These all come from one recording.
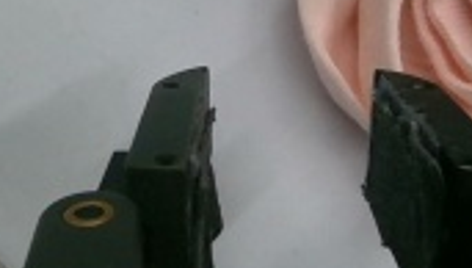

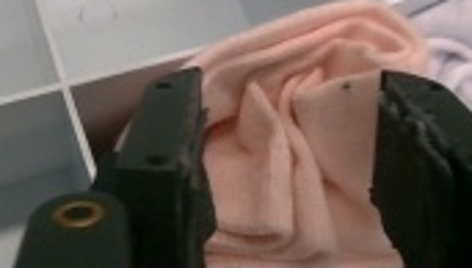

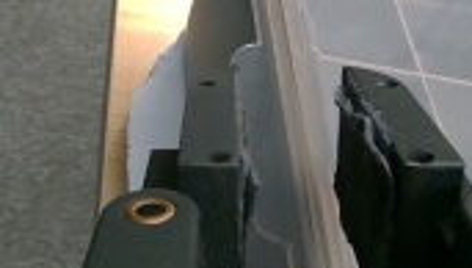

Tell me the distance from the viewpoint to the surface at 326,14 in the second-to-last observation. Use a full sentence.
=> The distance between the lens and the surface at 326,14 in the second-to-last observation is 11.4 centimeters.
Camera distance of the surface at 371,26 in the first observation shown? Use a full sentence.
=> Seen from the camera, the surface at 371,26 in the first observation shown lies at a depth of 14.0 centimeters.
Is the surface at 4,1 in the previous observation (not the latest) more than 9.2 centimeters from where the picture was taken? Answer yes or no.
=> yes
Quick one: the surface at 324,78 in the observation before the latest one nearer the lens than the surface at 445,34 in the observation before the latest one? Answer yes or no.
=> yes
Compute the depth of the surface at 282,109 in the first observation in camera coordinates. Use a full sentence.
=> The camera sees the surface at 282,109 in the first observation at a depth of 14.7 centimeters.
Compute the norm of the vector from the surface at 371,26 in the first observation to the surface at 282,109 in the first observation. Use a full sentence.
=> A string stretched from the surface at 371,26 in the first observation to the surface at 282,109 in the first observation would measure 2.9 centimeters.
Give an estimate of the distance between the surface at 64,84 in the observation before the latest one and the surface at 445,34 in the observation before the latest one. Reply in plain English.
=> Straight-line distance, the surface at 64,84 in the observation before the latest one to the surface at 445,34 in the observation before the latest one: 8.5 centimeters.
